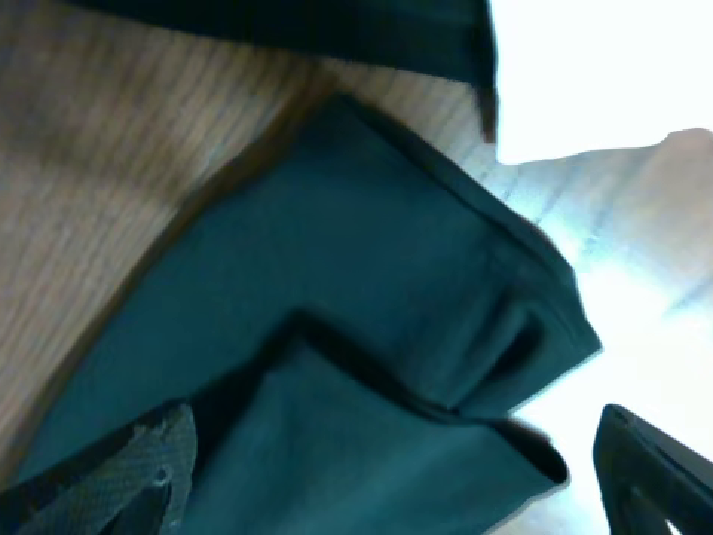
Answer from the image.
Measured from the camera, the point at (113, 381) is 0.152 meters away.
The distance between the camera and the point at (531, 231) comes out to 0.140 meters.
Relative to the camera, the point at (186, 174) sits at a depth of 0.126 meters.
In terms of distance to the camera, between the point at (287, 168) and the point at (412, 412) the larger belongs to the point at (412, 412).
